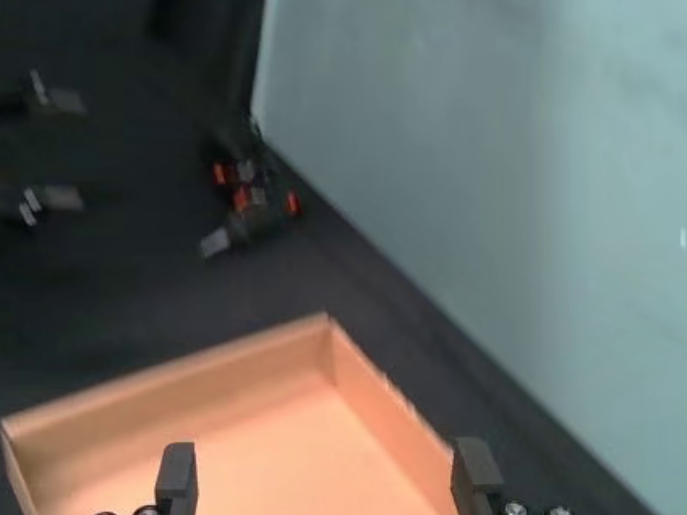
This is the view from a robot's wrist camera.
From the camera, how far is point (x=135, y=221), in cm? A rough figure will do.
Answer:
50
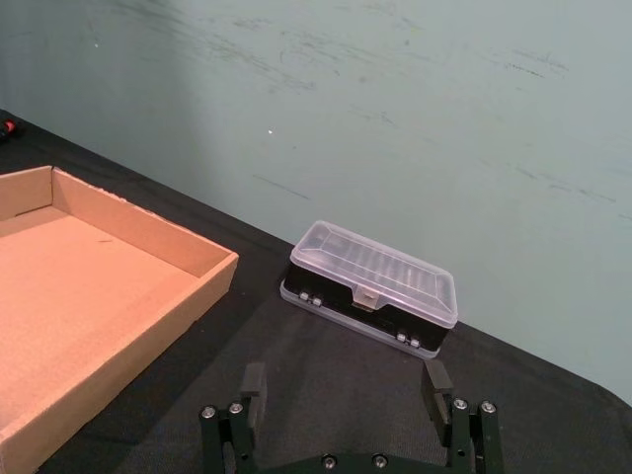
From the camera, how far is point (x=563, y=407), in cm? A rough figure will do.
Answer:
36
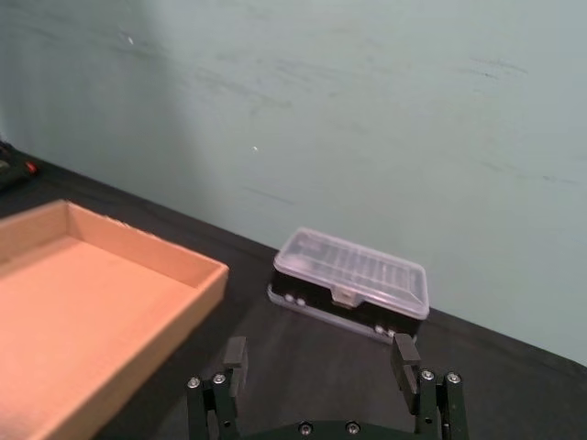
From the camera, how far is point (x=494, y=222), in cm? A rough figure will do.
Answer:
61
